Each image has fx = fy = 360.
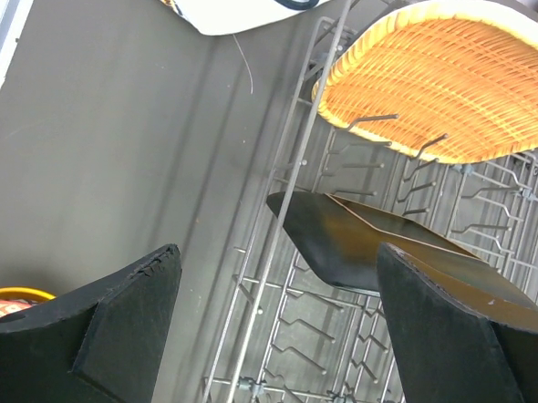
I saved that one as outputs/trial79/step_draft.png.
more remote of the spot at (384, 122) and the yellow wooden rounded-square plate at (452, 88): spot at (384, 122)
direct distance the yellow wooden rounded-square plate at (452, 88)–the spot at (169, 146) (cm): 28
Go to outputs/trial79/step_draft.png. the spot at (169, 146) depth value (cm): 39
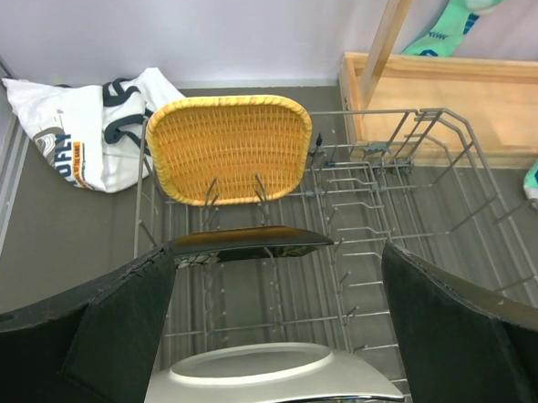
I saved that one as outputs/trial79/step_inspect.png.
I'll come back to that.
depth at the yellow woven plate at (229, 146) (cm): 47
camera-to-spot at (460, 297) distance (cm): 9
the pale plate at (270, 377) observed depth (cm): 28
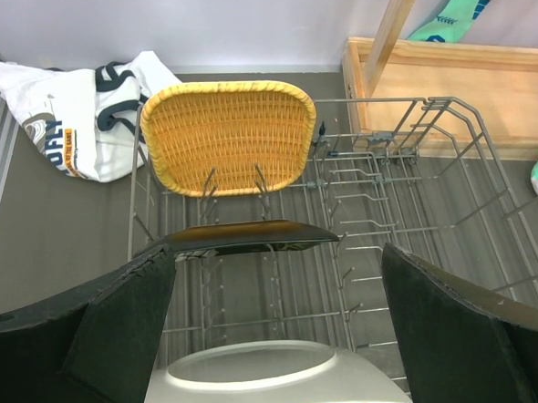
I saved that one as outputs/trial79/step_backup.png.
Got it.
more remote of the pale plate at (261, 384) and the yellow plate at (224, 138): yellow plate
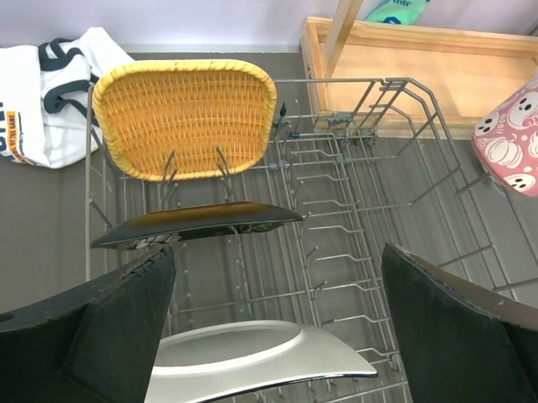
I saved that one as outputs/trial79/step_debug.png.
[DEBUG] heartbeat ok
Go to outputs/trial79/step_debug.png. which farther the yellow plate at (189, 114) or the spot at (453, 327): yellow plate at (189, 114)
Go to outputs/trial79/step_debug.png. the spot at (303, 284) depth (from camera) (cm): 51
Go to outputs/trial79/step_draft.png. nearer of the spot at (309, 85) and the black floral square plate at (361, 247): black floral square plate at (361, 247)
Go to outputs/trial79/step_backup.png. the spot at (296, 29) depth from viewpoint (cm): 67
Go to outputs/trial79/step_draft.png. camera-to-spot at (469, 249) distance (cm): 45
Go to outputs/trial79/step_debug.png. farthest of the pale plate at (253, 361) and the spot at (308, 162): spot at (308, 162)
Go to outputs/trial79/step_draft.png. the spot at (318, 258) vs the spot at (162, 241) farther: spot at (162, 241)
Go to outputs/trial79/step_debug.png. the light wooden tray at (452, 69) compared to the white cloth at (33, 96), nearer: white cloth
